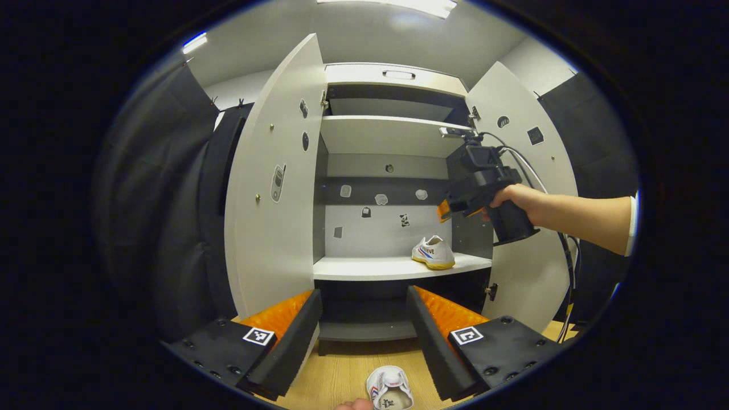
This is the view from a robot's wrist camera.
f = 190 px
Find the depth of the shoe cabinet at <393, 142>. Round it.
Approximately 24 in.
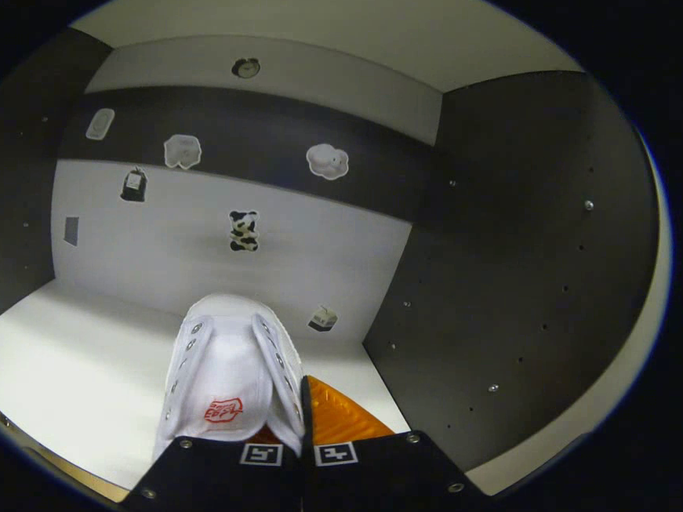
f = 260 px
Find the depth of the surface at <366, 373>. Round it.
Approximately 12 in.
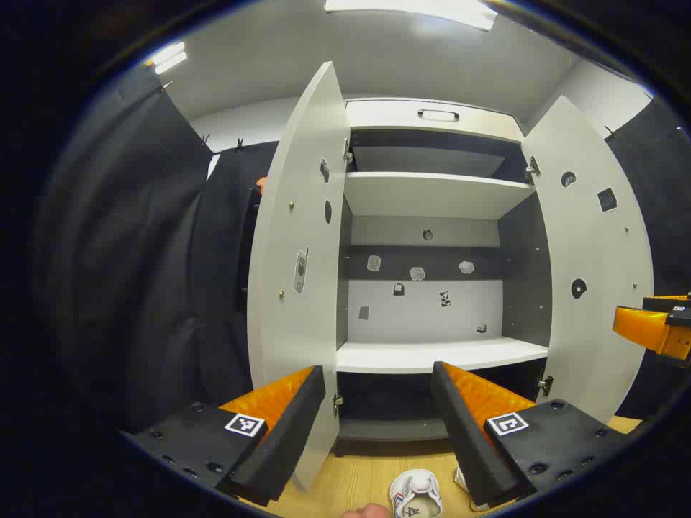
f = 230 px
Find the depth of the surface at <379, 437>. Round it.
Approximately 14 in.
